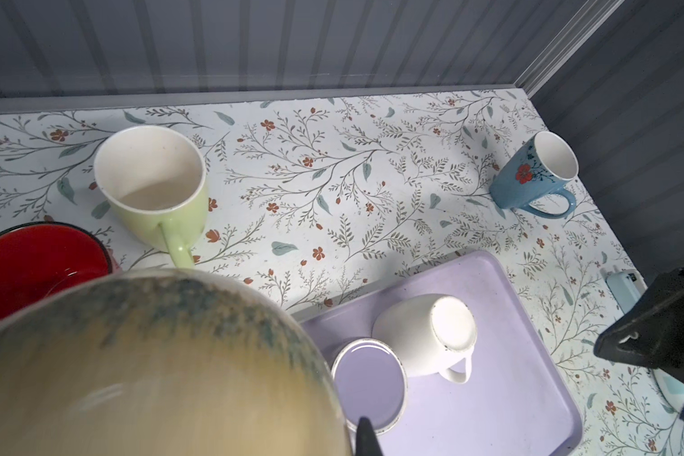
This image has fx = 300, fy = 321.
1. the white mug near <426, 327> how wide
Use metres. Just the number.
0.113
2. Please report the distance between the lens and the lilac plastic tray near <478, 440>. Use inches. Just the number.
14.3
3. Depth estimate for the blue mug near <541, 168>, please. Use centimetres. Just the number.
43.2
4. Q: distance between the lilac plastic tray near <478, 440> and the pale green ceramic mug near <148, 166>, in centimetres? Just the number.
45.8
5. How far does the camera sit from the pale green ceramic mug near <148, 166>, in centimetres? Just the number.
29.1
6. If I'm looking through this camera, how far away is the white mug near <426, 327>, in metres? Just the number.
0.285
